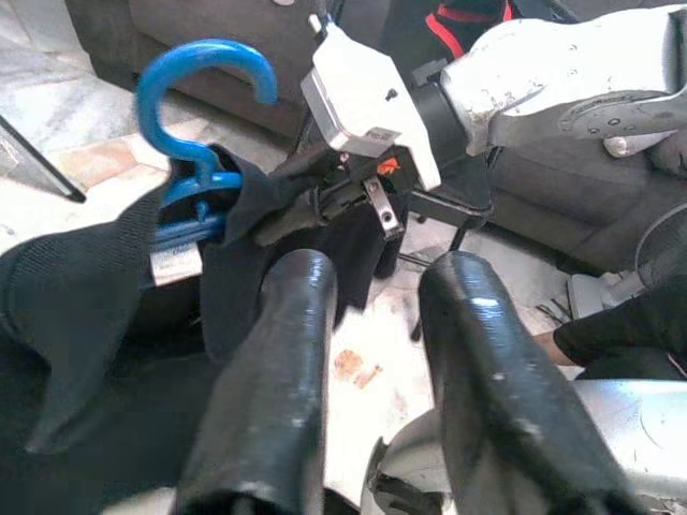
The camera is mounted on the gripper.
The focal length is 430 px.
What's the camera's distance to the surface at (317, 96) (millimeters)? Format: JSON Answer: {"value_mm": 223}
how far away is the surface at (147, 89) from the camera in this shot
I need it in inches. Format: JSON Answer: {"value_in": 5.9}
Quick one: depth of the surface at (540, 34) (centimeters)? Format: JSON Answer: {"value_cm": 24.7}
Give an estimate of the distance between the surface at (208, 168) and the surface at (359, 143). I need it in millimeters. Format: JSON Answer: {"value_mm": 80}
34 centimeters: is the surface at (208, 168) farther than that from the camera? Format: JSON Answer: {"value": false}
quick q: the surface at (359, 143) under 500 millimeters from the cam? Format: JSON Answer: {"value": true}
